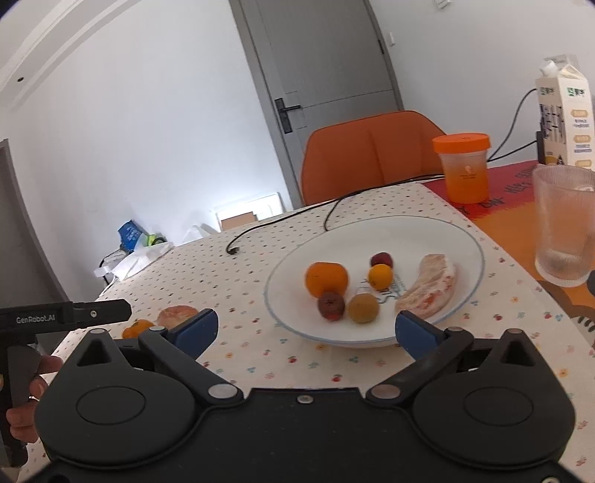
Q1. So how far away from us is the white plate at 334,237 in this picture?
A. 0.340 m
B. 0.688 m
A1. A

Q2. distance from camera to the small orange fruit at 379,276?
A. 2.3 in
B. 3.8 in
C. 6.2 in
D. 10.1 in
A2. D

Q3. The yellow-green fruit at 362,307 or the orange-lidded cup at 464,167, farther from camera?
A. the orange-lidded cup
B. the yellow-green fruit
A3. A

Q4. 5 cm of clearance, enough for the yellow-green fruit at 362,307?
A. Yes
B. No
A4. A

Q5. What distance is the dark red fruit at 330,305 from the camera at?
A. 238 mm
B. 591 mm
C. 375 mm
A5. A

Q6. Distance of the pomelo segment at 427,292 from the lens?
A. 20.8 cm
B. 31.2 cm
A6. A

